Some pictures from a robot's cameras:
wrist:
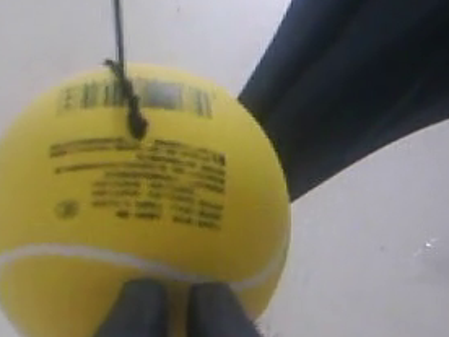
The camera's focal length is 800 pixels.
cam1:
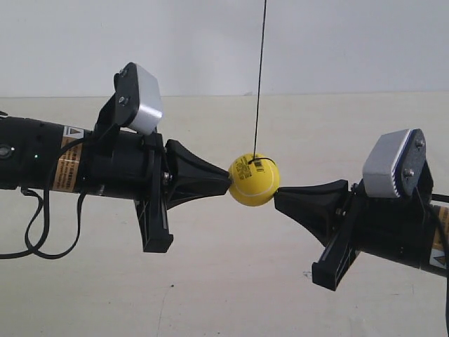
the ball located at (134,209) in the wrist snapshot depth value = 12.5 cm
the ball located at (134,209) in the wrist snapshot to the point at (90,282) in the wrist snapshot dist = 1.3 cm
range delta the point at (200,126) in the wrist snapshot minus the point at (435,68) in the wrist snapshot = -4.1 cm
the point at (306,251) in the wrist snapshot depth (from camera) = 35.4 cm
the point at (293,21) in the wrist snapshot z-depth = 16.9 cm
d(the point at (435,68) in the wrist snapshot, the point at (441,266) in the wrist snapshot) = 19.1 cm
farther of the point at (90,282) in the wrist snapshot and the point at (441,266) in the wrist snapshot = the point at (441,266) in the wrist snapshot
